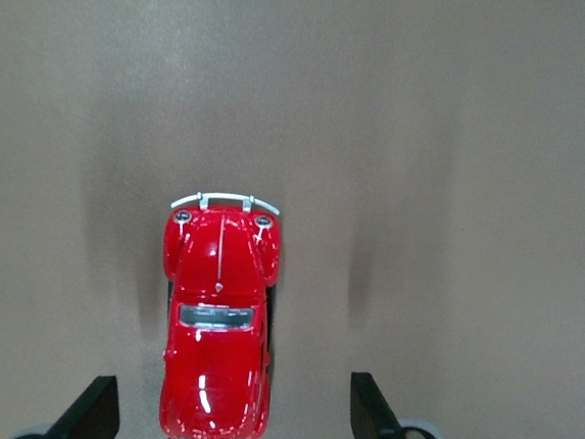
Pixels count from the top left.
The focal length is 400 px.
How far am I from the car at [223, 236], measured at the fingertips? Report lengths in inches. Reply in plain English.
The Euclidean distance from the gripper fingertips to the car at [223, 236] is 2.6 in.

